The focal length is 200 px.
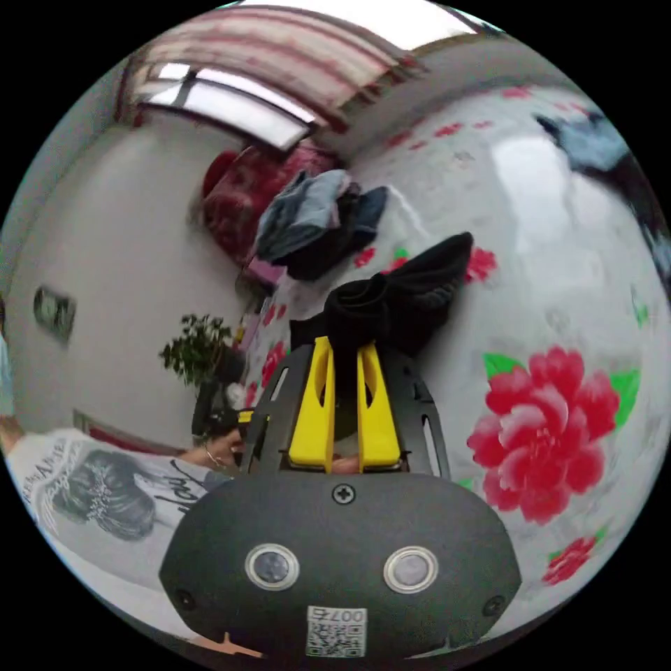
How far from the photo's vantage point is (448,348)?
28.7 cm

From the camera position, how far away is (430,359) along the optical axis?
301 millimetres

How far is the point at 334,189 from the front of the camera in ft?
1.832

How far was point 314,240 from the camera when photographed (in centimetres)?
66.8
